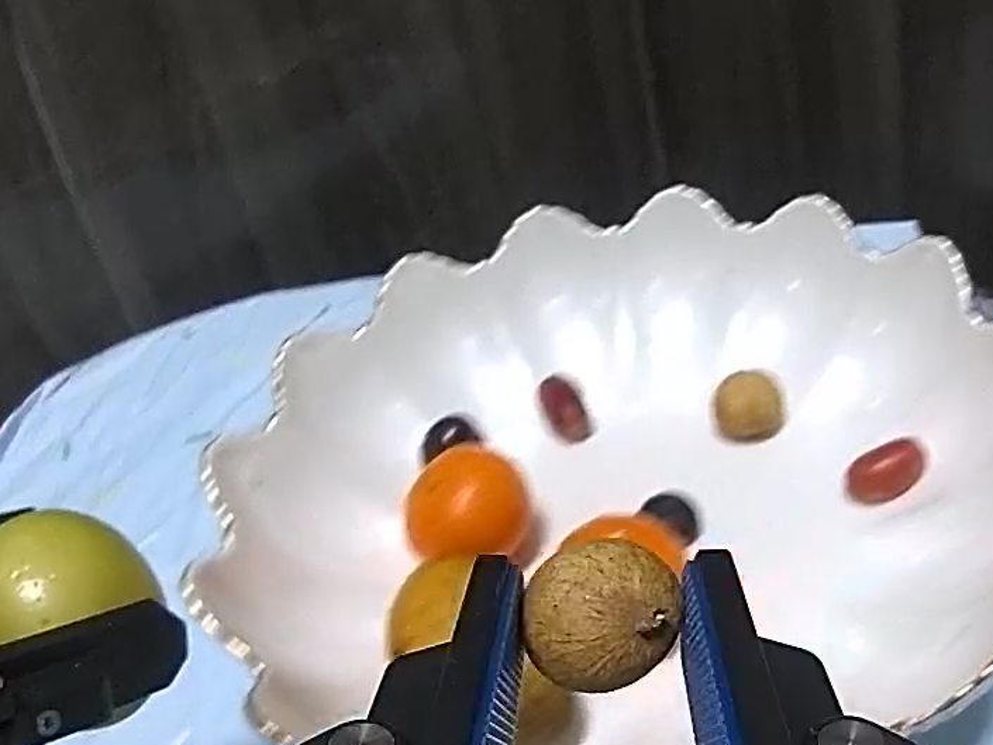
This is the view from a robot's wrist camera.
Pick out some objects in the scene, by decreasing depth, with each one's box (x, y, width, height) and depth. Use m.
- dark blueberry: [638, 492, 62, 53], 0.297 m
- orange fruit: [404, 444, 127, 115], 0.285 m

